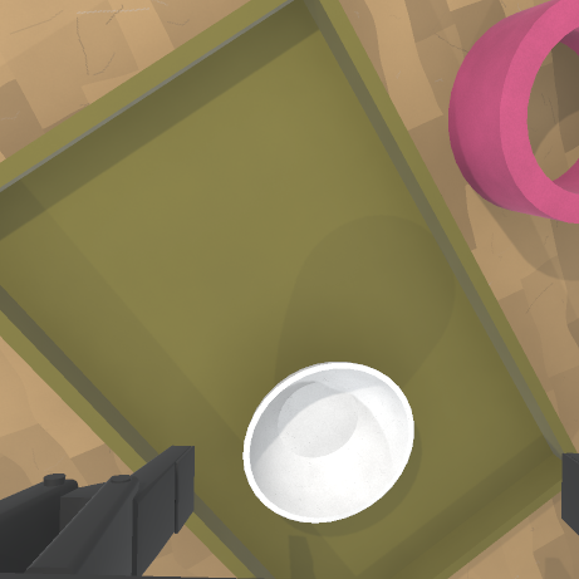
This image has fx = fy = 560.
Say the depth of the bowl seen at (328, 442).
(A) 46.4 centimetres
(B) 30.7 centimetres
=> B
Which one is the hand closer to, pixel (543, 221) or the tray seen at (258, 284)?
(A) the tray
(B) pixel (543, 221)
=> A
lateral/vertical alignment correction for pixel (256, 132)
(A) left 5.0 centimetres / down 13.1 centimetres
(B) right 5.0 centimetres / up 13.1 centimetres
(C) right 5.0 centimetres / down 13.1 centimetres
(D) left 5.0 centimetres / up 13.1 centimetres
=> D
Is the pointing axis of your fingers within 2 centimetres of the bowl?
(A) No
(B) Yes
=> A
